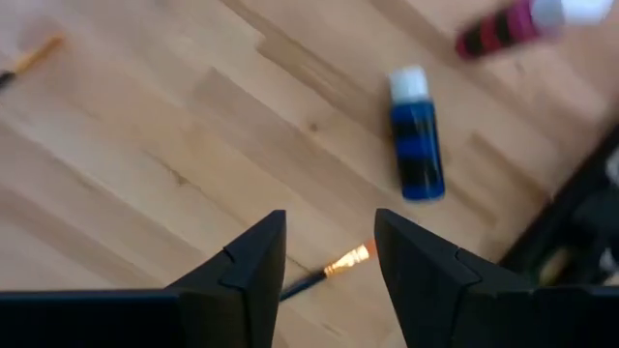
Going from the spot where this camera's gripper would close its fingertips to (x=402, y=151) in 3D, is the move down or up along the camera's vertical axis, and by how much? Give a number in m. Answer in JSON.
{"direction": "up", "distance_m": 0.034}

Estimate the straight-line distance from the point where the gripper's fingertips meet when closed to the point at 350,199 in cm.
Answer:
16.4

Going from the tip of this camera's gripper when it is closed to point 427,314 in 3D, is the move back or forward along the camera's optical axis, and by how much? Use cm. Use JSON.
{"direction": "back", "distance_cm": 3.5}

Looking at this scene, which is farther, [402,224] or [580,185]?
[580,185]

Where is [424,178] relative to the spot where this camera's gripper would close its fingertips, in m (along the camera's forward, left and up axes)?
(0.127, -0.077, 0.013)

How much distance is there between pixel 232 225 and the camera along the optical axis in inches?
10.69

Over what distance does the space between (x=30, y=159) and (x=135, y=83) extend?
110 mm

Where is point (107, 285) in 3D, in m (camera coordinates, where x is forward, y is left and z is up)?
(0.277, 0.178, -0.102)

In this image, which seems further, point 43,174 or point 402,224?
point 43,174

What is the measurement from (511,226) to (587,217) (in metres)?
0.05

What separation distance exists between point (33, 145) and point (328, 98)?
24.5 cm

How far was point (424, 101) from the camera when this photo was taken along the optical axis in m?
0.23

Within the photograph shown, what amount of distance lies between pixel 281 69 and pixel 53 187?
21.5 centimetres

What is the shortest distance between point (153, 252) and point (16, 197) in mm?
121

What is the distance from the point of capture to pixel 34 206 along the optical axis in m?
0.26

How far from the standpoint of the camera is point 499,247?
11.04 inches

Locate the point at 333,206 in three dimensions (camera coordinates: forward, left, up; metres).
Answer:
(0.271, -0.022, -0.030)

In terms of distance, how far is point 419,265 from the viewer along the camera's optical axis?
78 mm

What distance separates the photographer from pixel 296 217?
27.2 centimetres

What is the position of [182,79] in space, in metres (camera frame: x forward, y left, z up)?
(0.251, 0.100, 0.073)

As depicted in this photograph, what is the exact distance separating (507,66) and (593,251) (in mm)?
166

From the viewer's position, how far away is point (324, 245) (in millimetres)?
277

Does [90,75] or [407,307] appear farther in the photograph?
[90,75]

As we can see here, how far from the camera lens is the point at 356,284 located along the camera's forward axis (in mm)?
283

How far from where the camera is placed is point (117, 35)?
244 millimetres
